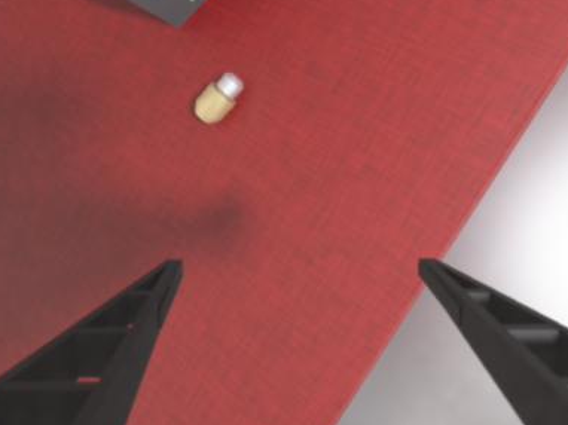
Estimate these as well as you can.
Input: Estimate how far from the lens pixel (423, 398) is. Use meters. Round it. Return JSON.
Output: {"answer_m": 1.00}
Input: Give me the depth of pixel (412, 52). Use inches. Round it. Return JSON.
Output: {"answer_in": 13}
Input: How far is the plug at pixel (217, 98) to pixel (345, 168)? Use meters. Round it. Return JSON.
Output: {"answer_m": 0.10}
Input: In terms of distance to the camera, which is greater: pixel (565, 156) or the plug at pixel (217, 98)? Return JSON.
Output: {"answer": "pixel (565, 156)"}
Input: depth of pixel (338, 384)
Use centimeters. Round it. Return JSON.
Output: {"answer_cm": 35}
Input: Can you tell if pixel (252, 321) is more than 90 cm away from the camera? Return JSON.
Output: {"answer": false}
